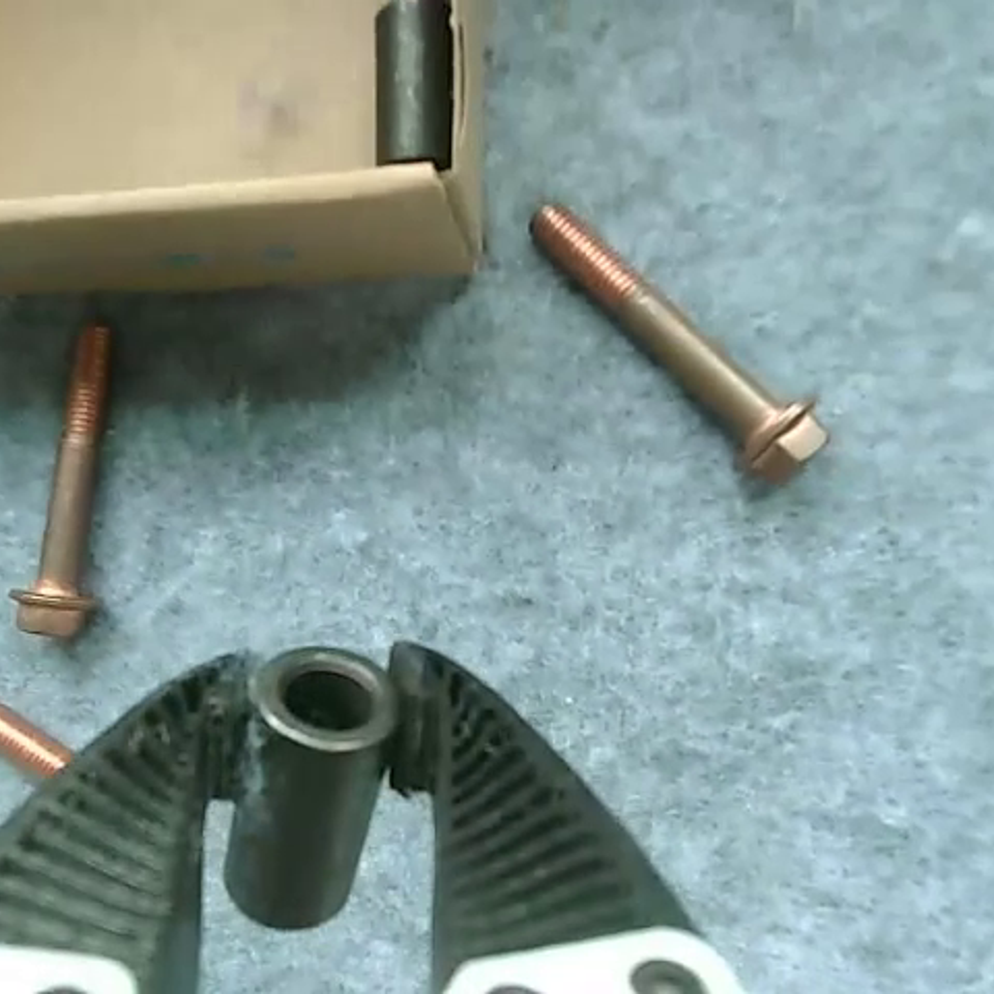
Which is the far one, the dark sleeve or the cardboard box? My answer is the cardboard box.
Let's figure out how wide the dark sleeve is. 1.7 centimetres or so.
